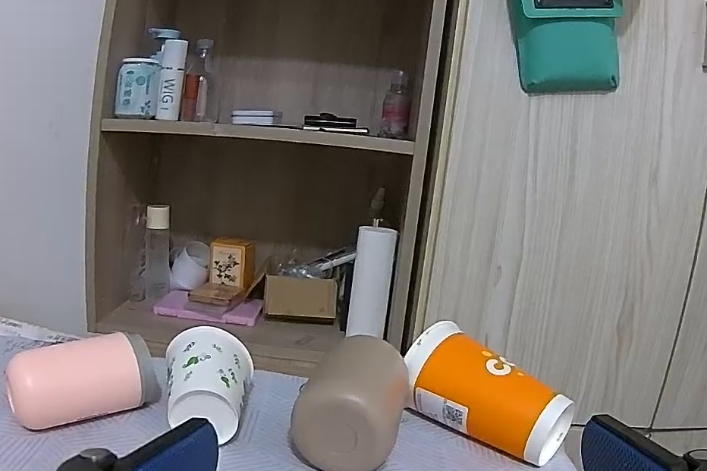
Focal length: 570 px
<question>Which direction word would guide someone correctly about where the white floral cup at (208, 362) is relative to the pink cup at (94, 376), right or left?</question>
<answer>right</answer>
<question>To touch the orange cup at (465, 386) and then the brown cup at (347, 410), should the gripper travel to the right or left?</question>
<answer>left</answer>
<question>Sweeping your eyes across the image from right to left, which do you reach first, the orange cup at (465, 386) or the white floral cup at (208, 362)?</question>
<answer>the orange cup</answer>
<question>For the longest reach from an image edge to the pink cup at (94, 376), should the arm enter from the left or right edge?</question>
<answer>right</answer>
